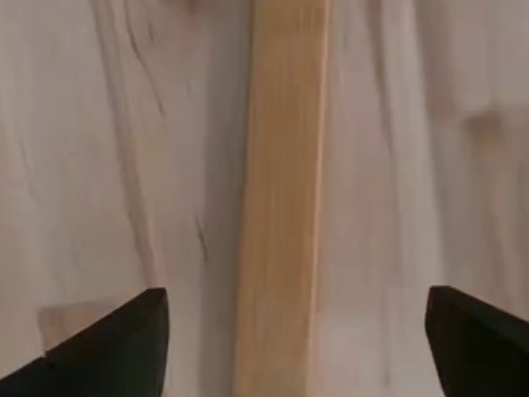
Q: Check the distance from my fingertips to the wooden spoon handle. [millimeters] Return JSON.
A: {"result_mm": 51}
